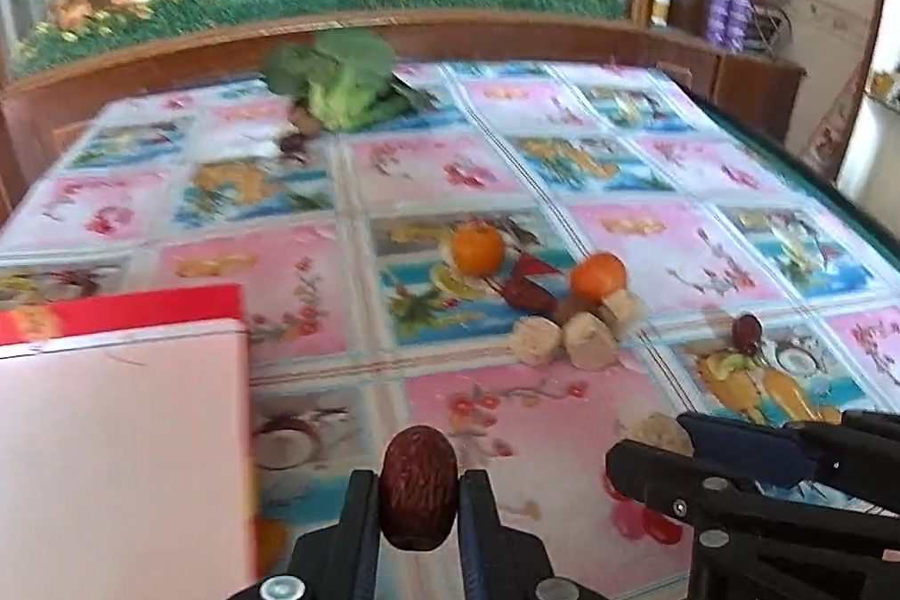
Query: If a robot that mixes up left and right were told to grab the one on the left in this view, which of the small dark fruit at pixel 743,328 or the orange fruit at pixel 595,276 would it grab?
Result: The small dark fruit.
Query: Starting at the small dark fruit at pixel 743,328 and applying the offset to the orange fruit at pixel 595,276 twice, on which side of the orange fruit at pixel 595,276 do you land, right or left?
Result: Left.
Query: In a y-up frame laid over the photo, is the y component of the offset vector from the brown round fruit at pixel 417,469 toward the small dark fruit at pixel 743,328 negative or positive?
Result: Positive.
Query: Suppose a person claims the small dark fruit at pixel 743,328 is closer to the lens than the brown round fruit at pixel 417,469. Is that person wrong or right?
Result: Wrong.
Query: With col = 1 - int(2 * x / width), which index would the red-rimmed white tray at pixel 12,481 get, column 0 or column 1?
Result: Column 1.
